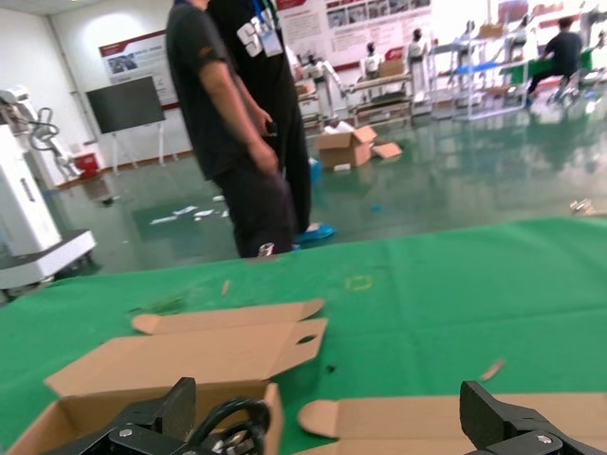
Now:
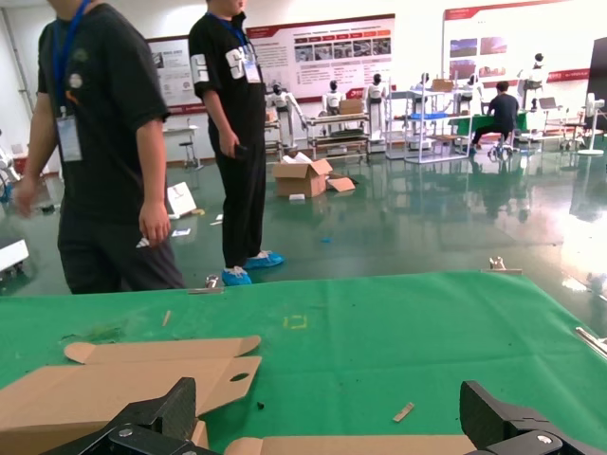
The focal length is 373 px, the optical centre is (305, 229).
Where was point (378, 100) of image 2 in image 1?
[420, 57]
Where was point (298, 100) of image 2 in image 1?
[335, 68]
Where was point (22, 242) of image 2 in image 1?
[89, 233]
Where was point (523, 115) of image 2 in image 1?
[587, 53]
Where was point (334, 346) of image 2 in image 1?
[403, 305]
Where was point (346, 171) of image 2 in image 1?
[390, 136]
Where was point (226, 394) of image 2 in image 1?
[294, 357]
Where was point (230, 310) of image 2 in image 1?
[289, 276]
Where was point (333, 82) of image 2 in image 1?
[370, 45]
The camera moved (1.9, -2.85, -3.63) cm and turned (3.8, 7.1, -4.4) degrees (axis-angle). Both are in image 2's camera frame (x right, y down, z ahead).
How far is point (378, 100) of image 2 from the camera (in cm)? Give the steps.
In image 1: (420, 57)
Lens distortion: small
Without the rotation = (420, 57) rotated by (-3.8, -7.1, 4.4) degrees = (380, 98)
Disparity in x = 380 - 378 = 2 px, too small to triangulate
Estimated depth ≈ 581.7 cm
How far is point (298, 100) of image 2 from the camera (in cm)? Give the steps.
In image 1: (335, 68)
Lens distortion: small
Without the rotation = (335, 68) rotated by (-3.8, -7.1, 4.4) degrees = (300, 98)
Disparity in x = 300 - 298 = 2 px, too small to triangulate
Estimated depth ≈ 593.8 cm
